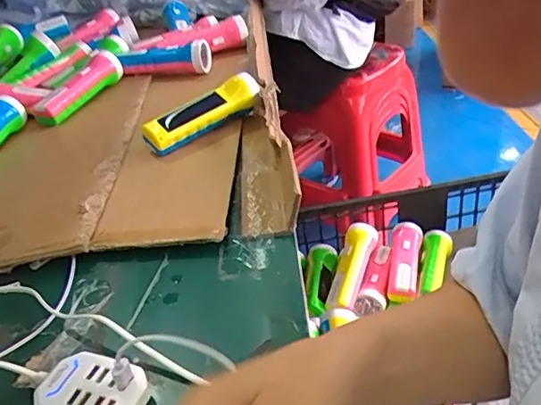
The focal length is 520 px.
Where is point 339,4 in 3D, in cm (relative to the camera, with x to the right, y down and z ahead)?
(15.9, -45.5, 119.1)

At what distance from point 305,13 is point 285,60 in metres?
0.115

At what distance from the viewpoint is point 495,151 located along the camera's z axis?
7.159 feet

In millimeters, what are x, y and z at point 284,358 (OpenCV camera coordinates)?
(6, 73, 242)

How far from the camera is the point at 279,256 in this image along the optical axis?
490mm

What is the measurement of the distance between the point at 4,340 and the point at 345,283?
50.2 cm

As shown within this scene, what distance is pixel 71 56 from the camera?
874 millimetres

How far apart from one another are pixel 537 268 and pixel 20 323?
39.6 cm

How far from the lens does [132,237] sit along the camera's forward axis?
19.96 inches

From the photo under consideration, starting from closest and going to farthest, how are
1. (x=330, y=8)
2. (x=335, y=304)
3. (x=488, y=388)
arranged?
1. (x=488, y=388)
2. (x=335, y=304)
3. (x=330, y=8)

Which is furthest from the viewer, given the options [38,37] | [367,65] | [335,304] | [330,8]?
[367,65]

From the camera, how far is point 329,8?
1178 millimetres

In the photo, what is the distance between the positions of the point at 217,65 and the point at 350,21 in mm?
495

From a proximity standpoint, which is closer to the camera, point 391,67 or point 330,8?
point 330,8

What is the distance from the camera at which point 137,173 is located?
0.612 m

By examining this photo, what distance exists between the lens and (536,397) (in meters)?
0.247

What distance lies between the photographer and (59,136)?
0.759m

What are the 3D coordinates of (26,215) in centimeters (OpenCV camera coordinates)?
(-29.0, 1.5, 61.5)

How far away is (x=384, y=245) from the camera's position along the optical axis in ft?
3.084

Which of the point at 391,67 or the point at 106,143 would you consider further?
the point at 391,67

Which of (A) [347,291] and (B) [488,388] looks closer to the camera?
(B) [488,388]

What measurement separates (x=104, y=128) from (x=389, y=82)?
879mm

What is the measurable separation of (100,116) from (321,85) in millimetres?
637
